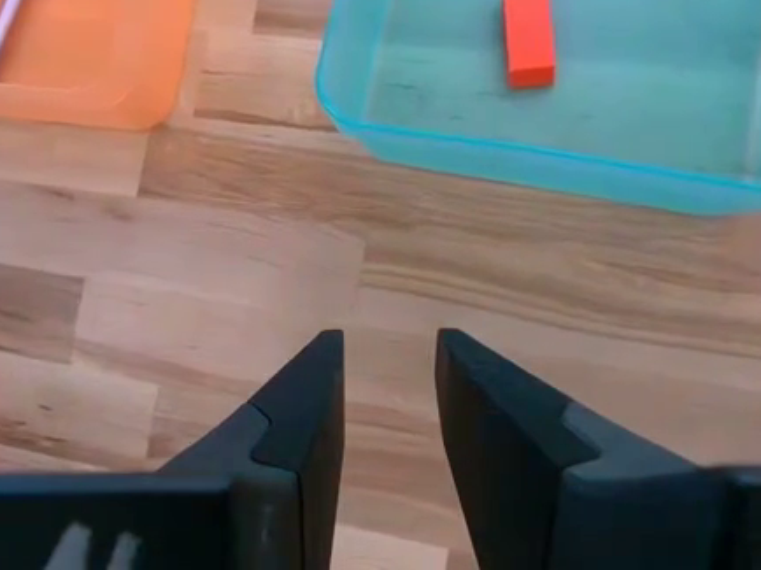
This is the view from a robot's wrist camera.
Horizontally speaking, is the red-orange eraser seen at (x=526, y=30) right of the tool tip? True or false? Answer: True.
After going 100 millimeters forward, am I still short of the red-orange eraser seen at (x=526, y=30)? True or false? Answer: True.
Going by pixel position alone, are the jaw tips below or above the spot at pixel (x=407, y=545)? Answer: In the picture, the jaw tips are above the spot at pixel (x=407, y=545).
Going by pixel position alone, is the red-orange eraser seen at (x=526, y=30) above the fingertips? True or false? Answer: True.
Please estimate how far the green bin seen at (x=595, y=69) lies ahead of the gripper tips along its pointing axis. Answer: It's 17.8 centimeters.
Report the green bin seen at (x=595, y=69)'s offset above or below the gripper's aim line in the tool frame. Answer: Go 4.5 centimeters up.
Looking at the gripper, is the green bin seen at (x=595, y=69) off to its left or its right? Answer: From what I can see, right.
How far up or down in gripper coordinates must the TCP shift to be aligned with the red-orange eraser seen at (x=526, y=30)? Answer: Shift 6.1 centimeters up.
